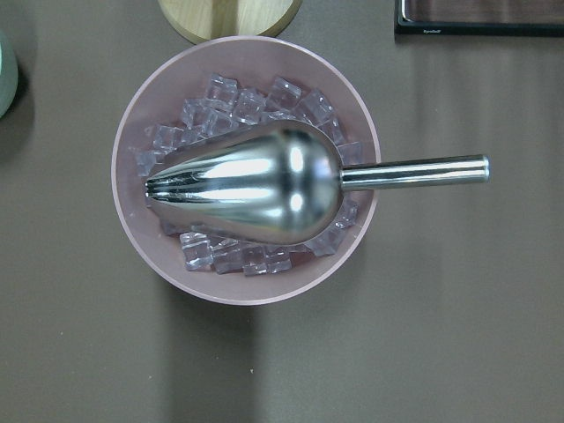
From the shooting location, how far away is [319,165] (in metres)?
0.279

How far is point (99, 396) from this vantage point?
39.3 centimetres

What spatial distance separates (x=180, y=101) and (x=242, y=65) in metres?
0.061

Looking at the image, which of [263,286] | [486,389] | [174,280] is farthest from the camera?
[486,389]

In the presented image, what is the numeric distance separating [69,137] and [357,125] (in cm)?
28.6

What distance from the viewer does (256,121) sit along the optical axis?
0.335m

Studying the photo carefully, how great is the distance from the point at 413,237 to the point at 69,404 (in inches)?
14.52

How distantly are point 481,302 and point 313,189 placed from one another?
8.49 inches

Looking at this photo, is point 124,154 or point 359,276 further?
point 359,276

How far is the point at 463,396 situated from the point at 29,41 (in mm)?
548

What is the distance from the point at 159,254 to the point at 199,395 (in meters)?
0.162

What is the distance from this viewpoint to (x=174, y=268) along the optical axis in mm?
315

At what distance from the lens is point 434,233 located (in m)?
0.384

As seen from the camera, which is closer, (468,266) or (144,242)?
(144,242)

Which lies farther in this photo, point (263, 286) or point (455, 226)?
point (455, 226)

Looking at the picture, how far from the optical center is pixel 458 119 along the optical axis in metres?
0.387

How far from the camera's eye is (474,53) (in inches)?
15.34

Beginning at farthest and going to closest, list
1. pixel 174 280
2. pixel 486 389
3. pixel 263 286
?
pixel 486 389 > pixel 263 286 > pixel 174 280

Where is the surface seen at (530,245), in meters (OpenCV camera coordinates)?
(0.230, 0.033, 0.379)

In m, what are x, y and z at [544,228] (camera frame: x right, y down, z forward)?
(0.243, 0.017, 0.379)

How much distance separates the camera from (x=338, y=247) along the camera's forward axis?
1.028ft

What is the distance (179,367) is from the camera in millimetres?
391

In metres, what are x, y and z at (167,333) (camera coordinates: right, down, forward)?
(-0.111, 0.119, 0.393)
